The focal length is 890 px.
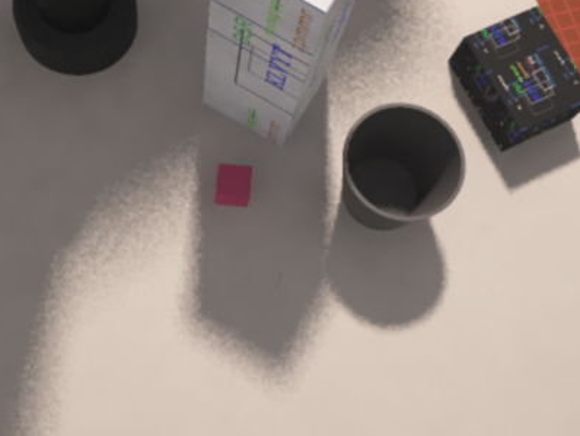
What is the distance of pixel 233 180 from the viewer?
0.648 m

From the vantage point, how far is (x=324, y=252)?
66.8 centimetres

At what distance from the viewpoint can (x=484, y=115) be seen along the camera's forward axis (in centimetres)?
70.5

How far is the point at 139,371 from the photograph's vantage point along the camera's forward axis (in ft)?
2.061

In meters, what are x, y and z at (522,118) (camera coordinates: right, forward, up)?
(0.173, 0.668, 0.074)

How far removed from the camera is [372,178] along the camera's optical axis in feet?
2.244

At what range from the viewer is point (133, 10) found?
0.666m

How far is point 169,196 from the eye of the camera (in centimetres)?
66.5

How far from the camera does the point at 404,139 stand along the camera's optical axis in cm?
66.1

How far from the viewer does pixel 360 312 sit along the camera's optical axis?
65.9 centimetres

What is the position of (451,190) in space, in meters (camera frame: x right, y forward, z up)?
(0.112, 0.621, 0.019)

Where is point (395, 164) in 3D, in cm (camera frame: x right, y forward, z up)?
(8.2, 68.9, 4.2)
